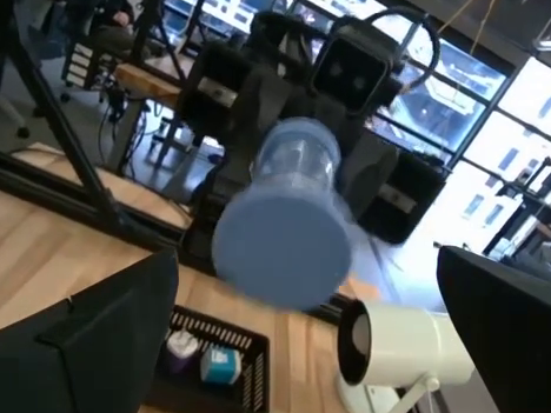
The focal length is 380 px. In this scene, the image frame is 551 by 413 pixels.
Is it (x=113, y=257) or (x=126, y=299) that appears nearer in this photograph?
(x=126, y=299)

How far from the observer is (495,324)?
0.084 metres

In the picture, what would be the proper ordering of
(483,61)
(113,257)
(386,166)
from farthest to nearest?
(483,61) > (113,257) > (386,166)

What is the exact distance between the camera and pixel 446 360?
18.51 inches

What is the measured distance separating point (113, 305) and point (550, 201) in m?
4.133

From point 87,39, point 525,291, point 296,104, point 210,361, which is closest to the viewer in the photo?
point 525,291

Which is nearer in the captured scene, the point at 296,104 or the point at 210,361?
the point at 296,104

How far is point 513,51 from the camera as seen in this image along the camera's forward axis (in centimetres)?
366.9

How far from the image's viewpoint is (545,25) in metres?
3.559

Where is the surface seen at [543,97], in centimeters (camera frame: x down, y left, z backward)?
(-112.4, -275.1, -385.4)

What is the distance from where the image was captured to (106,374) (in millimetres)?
71

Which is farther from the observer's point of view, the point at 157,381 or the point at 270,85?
the point at 157,381

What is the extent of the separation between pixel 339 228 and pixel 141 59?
5.853 ft

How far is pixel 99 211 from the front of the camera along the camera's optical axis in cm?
59.1

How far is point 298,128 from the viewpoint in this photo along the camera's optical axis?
18.6 centimetres

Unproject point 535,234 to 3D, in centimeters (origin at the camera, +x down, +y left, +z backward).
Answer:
(24.9, -229.6, -333.8)

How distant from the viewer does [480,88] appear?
3871 mm

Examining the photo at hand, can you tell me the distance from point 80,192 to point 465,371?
0.622 m

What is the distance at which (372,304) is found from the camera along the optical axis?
19.12 inches

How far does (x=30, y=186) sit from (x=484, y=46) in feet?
13.843

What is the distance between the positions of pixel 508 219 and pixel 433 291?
4.825 feet

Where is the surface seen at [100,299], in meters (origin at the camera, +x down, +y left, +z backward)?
(0.018, 0.034, -0.074)

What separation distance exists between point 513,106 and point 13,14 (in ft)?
14.788
